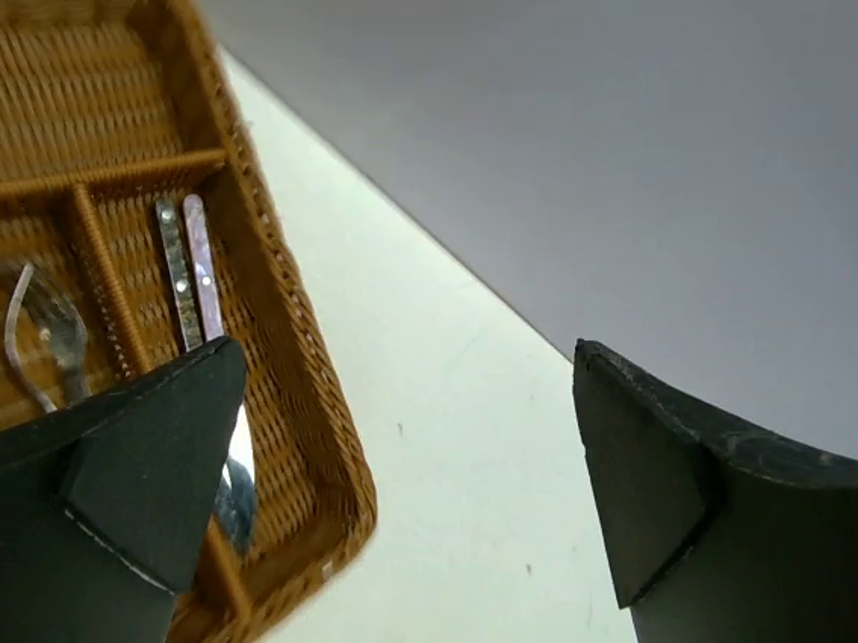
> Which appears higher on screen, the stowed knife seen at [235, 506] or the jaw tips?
the jaw tips
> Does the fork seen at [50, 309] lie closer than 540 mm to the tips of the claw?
yep
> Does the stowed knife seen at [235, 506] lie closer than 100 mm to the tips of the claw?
nope
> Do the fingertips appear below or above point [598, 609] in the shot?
above
